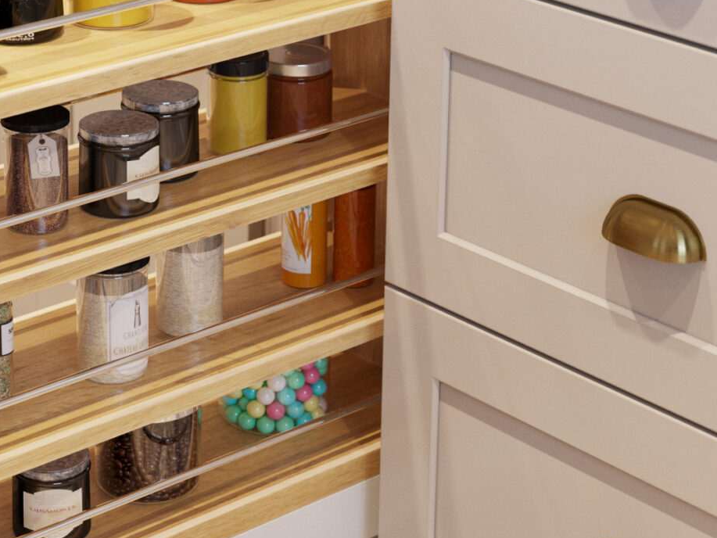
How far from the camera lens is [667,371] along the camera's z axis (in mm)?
1358

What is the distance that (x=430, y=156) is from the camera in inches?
57.9

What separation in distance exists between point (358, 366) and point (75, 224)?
47cm

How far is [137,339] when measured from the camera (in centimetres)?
145

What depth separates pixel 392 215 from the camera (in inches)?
59.8

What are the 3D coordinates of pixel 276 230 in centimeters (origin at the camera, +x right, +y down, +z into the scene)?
(-8, -4, 179)

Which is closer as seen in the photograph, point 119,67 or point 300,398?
point 119,67

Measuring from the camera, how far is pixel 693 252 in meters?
1.30

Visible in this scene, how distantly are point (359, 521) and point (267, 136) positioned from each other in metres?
0.36

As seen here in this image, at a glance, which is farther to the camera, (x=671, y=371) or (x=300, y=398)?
(x=300, y=398)

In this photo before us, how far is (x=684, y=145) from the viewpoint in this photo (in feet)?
4.27

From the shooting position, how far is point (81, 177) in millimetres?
1409

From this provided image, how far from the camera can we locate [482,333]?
1.49 metres

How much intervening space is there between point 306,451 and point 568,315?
323 mm

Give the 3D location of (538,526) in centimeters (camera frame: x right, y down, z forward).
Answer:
(15, 21, 151)

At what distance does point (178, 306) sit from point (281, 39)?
26 cm

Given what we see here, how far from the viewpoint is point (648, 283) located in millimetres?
1354

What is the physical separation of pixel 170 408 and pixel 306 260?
10.0 inches

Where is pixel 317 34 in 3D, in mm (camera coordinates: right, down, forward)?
(-33, -185, 1419)

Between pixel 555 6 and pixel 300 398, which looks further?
pixel 300 398

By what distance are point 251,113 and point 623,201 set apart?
13.7 inches
